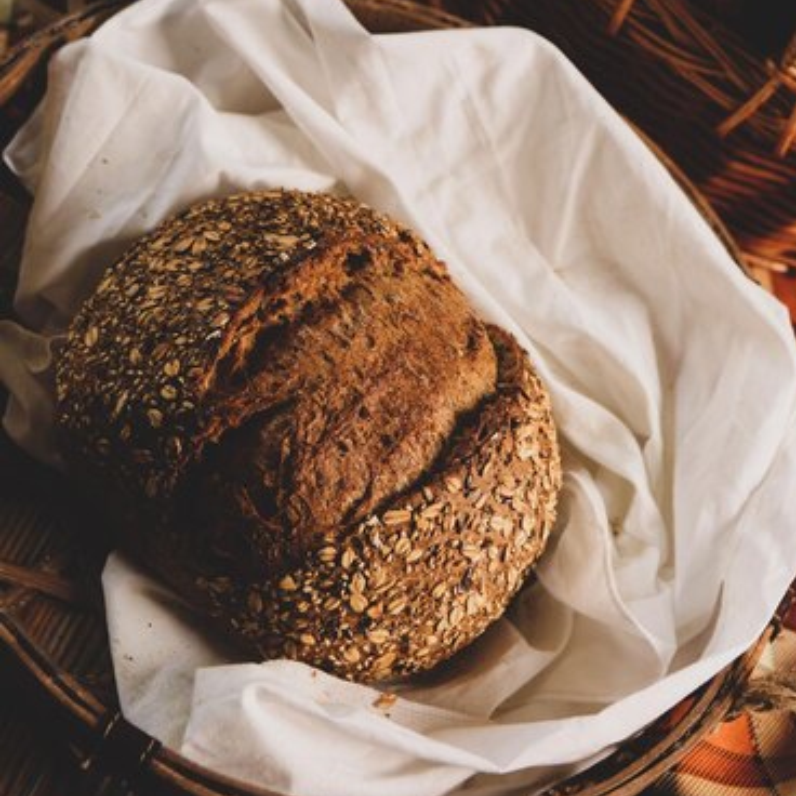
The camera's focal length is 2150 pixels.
Of the two, the spot at x=286, y=414 and the spot at x=466, y=206, the farther is the spot at x=466, y=206.
From where the picture was taken, the spot at x=124, y=656 is about 81.2 centimetres away.
The distance between the lens and the round seeded bread loaf at x=312, y=433 is 82.3 centimetres.
The actual distance between the spot at x=286, y=414 and the round seeded bread loaf at x=312, y=433 is close to 1.3 centimetres.
Looking through the camera, the spot at x=727, y=273 is about 93.5 centimetres away.
The segment joining the spot at x=727, y=273 and the spot at x=124, y=656 has a length of 30.6 centimetres.
